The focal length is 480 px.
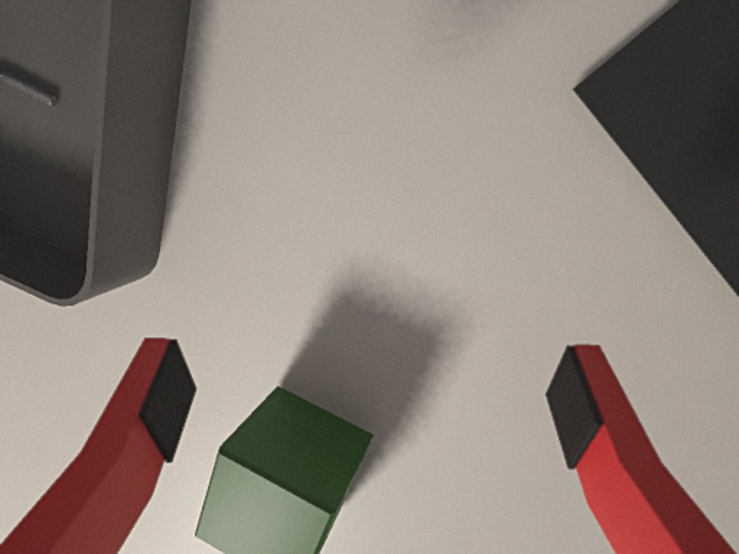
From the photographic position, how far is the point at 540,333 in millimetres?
165

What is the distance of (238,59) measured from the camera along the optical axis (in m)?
0.168

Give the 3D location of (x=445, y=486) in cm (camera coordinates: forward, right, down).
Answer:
(19.4, 3.1, 8.6)

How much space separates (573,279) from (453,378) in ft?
0.185

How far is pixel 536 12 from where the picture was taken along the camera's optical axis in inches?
5.44

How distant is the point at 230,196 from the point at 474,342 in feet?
0.354

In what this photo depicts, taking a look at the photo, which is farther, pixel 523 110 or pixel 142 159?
pixel 142 159

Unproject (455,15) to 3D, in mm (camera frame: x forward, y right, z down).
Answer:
(144, 26, -79)

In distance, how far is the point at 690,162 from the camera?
5.28 inches

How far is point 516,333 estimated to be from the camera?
16.7 centimetres

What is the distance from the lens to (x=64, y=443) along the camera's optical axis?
259mm

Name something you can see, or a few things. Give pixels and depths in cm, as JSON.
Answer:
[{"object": "tray", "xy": [65, 142], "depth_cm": 19.7}, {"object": "cube", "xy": [280, 479], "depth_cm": 16.0}]

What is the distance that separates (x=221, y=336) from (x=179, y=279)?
30 millimetres

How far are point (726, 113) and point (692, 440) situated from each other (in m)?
0.105

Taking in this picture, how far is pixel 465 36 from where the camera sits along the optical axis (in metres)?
0.145

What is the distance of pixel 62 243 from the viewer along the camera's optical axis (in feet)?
0.700

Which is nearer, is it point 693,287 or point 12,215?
point 693,287

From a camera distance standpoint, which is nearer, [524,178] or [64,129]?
[524,178]
